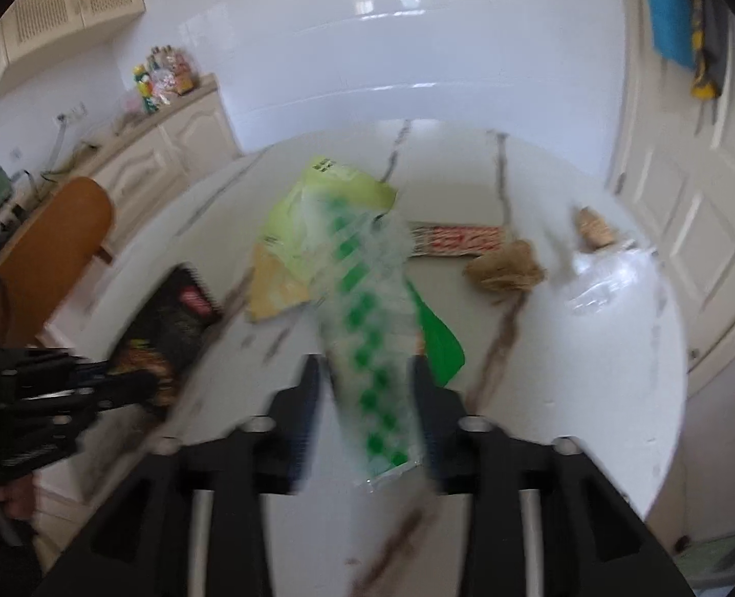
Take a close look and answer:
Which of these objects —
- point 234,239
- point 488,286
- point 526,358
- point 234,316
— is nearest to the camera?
point 526,358

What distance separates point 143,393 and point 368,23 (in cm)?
122.7

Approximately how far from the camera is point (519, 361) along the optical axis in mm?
150

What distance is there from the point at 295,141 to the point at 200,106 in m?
0.941

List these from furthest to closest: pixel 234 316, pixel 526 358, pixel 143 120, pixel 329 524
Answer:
pixel 143 120 → pixel 234 316 → pixel 526 358 → pixel 329 524

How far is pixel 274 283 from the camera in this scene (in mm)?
206

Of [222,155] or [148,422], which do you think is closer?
[148,422]

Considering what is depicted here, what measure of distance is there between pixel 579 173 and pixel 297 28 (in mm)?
1153

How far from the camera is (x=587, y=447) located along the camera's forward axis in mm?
110

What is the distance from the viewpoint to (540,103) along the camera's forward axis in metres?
0.926

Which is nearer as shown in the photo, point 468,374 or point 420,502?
point 420,502

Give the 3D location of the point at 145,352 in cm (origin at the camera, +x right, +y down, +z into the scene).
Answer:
(-14.0, 3.6, 16.3)

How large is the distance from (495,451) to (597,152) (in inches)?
59.47

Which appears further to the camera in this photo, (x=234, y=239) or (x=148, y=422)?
(x=234, y=239)

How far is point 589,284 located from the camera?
161 mm

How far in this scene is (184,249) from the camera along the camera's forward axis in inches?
11.74

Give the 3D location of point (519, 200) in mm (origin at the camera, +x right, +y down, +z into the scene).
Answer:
(127, -80, 234)

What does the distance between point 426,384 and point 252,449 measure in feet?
0.182

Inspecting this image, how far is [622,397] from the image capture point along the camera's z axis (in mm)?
118

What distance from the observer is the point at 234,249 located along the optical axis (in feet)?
0.891

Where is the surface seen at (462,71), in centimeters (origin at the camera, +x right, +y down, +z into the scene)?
(35.3, -82.7, 90.7)

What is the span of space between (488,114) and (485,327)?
1.192 m

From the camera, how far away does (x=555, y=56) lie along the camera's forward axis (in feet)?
2.483
